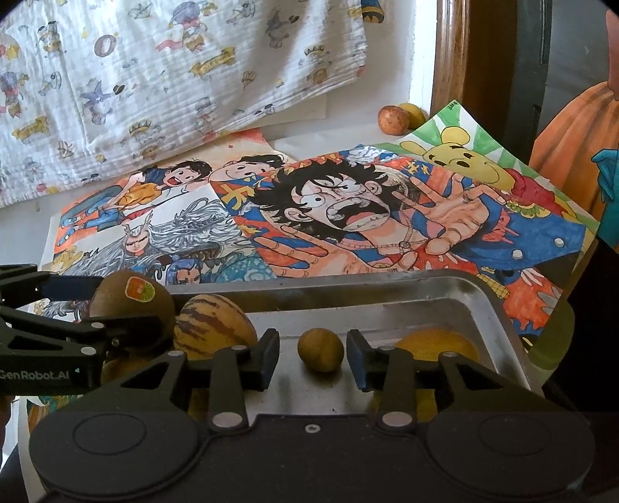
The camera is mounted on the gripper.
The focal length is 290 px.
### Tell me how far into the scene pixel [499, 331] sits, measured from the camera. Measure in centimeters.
Pixel [499, 331] sits about 17.2 cm away.

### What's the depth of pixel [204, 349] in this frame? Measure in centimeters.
The camera is 14.2 cm from pixel [204, 349].

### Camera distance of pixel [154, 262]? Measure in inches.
Somewhere near 9.8 in.

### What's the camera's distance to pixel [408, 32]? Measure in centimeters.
The depth is 44.8 cm.

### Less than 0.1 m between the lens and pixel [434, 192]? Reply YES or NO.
NO.

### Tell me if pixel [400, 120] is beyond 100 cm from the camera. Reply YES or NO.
NO.

